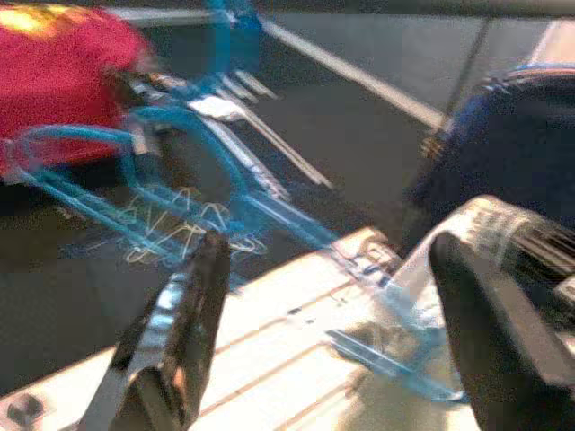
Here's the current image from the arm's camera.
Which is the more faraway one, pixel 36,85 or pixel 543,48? pixel 543,48
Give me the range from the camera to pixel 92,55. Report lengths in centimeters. 106.8cm
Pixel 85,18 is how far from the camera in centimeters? 112.7cm
